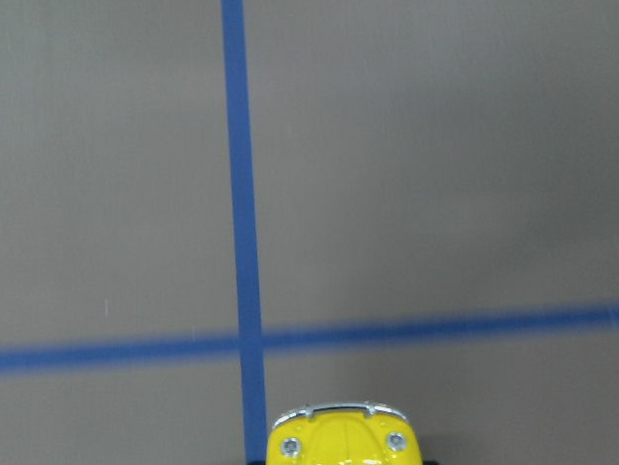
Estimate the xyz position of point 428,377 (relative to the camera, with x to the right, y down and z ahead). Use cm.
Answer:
(5.5, 6.7, 21.3)

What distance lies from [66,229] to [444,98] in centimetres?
18.6

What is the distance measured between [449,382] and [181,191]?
152mm

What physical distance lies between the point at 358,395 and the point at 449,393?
4.3 cm

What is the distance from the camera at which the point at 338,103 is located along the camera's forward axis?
0.719 feet

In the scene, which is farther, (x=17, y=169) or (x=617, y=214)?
(x=617, y=214)

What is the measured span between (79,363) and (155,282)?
0.156ft

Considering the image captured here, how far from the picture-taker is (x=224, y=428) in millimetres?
204

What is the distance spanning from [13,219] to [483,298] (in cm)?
21.7

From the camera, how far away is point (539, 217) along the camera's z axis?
22.4cm

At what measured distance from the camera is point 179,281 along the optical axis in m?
0.207

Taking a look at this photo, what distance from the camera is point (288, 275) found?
21.2 centimetres

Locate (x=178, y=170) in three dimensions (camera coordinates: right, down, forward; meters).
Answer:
(-0.060, -0.028, 0.211)

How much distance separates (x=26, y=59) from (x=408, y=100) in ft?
0.583

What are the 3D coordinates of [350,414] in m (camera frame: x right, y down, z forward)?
(0.012, 0.056, 0.141)

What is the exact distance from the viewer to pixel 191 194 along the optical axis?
0.691 ft

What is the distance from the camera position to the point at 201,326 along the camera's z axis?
0.207 meters

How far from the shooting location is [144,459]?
0.200 m

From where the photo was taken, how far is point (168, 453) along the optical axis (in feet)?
0.660
